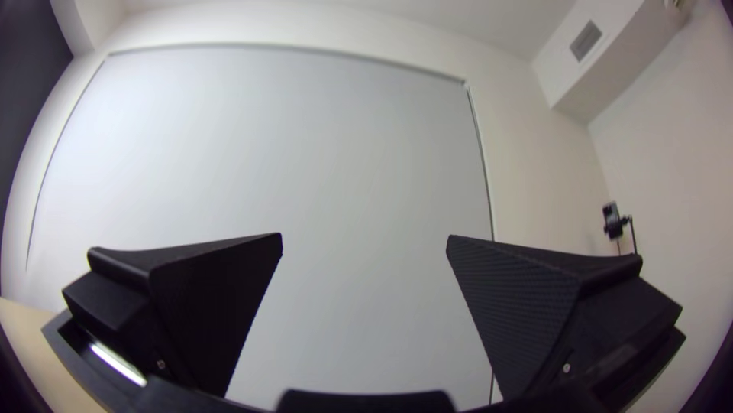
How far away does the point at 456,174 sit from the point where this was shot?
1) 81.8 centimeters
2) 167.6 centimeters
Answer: 1
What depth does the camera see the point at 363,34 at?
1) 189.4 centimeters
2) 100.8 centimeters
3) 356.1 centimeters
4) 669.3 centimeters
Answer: 2
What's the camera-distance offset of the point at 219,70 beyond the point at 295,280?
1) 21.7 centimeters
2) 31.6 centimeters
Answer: 1
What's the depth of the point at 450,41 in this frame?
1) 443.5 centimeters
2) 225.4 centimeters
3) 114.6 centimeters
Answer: 3
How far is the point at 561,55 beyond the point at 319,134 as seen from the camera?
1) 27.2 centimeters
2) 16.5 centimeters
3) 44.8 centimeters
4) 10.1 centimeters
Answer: 1
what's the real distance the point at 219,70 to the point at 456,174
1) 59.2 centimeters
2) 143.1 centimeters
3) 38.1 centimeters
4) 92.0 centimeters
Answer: 4
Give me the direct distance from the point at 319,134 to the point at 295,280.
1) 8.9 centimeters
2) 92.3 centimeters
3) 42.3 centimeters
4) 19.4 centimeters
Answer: 3
